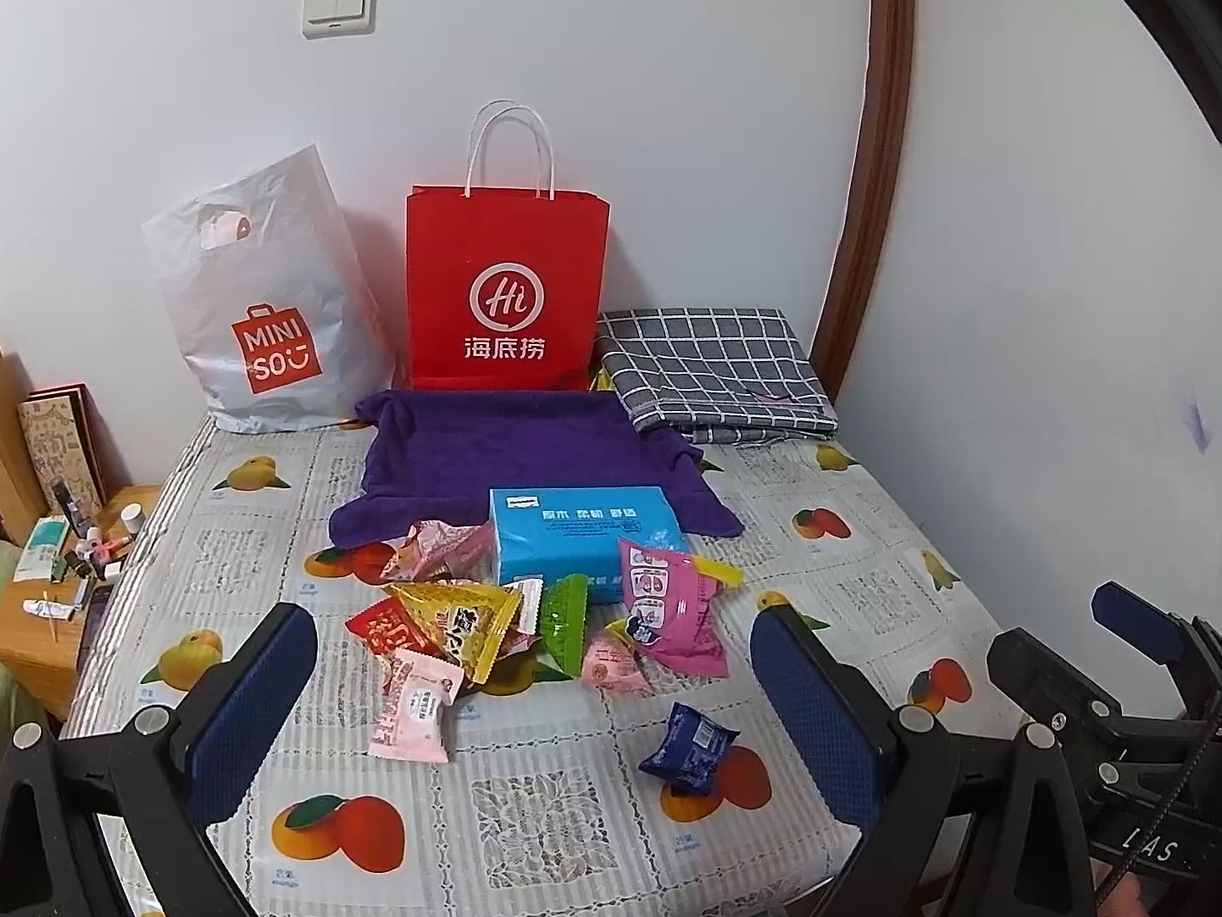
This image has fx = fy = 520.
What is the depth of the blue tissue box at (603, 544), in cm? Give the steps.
Physical size ≈ 15.2 cm
Edge pixels: (496, 546), (684, 543)
Size in the image = √((684 − 496)² + (546 − 543)²) = 188 px
Depth = focal length × physical size ÷ size in the image = 520 × 15.2 ÷ 188 = 42.0 cm
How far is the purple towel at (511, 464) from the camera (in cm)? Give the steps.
Physical size ≈ 35.1 cm
Edge pixels: (365, 469), (699, 459)
Size in the image = √((699 − 365)² + (469 − 459)²) = 334 px
Depth = focal length × physical size ÷ size in the image = 520 × 35.1 ÷ 334 = 54.6 cm
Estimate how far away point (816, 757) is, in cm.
7.3
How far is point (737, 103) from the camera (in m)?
0.57
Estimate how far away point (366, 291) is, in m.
0.59
